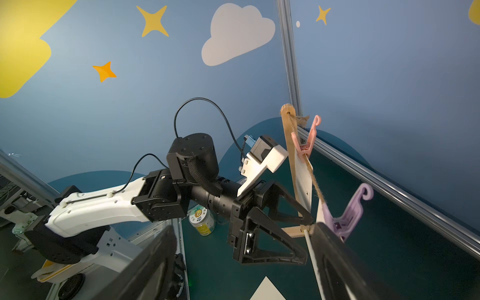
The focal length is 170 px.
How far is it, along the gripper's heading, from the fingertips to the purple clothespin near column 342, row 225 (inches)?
About 1.8 inches along the axis.
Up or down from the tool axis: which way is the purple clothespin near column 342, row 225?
To aim directly at the purple clothespin near column 342, row 225, the end effector must shift, in its own frame, down.
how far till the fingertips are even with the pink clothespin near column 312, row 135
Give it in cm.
Close to 15.5 centimetres.
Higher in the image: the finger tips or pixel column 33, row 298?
In the image, the finger tips appear higher than pixel column 33, row 298.
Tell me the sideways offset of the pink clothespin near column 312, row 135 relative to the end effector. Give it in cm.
10.1 centimetres right to line up with the pink clothespin near column 312, row 135.
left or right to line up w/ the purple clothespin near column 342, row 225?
Should be right.
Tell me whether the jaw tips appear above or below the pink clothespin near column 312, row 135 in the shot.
In the shot, the jaw tips are below the pink clothespin near column 312, row 135.
